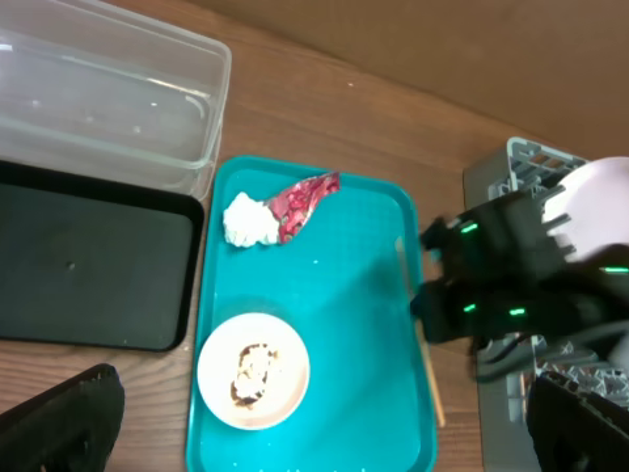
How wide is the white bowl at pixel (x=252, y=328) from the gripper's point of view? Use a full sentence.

The true width of the white bowl at pixel (x=252, y=328) is 4.7 inches.

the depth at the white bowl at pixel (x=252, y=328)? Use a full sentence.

The scene depth at the white bowl at pixel (x=252, y=328) is 19.0 inches.

